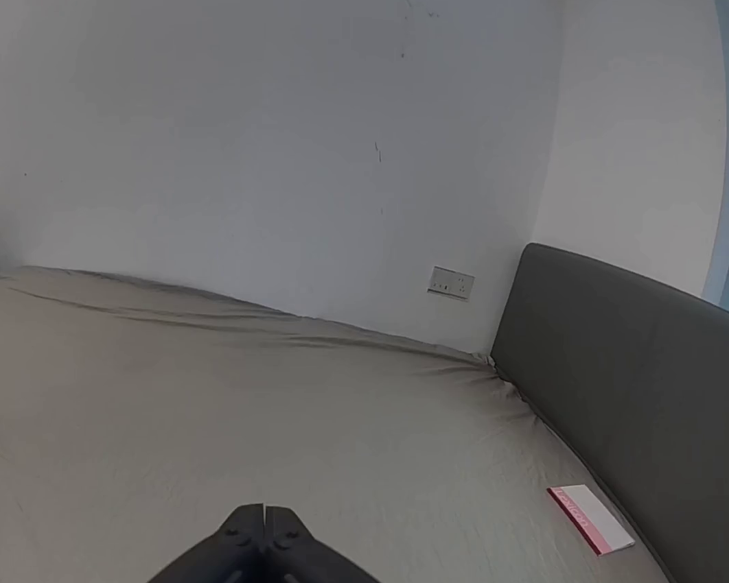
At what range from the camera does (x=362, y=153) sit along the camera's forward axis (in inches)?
54.09

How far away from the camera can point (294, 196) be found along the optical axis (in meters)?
1.365

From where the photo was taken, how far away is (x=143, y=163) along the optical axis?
123.0cm

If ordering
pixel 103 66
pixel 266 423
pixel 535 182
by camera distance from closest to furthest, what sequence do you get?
pixel 266 423, pixel 103 66, pixel 535 182

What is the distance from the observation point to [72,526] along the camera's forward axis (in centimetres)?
32.7

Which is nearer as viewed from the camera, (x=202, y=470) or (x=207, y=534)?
(x=207, y=534)

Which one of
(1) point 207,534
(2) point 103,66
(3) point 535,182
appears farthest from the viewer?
(3) point 535,182

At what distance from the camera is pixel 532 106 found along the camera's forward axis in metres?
1.441

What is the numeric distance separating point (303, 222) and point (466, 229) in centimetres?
62.3

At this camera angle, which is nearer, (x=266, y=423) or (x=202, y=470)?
(x=202, y=470)

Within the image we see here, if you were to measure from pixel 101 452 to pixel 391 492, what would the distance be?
0.496m

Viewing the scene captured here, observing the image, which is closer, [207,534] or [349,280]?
[207,534]

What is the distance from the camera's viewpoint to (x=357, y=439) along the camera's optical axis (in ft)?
2.486

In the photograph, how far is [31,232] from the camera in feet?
3.885

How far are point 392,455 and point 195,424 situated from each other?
1.286ft

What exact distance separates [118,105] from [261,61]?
552 millimetres

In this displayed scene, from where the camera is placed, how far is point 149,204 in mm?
1268

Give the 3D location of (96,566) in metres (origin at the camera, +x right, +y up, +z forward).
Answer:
(-0.291, -0.315, 0.293)

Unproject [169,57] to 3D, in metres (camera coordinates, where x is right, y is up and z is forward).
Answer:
(-0.637, 0.892, 1.158)

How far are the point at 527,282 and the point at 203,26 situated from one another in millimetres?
1508

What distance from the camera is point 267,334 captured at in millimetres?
1181

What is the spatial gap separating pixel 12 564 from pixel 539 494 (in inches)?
37.07

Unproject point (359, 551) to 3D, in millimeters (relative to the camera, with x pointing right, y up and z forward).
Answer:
(11, -360, 470)
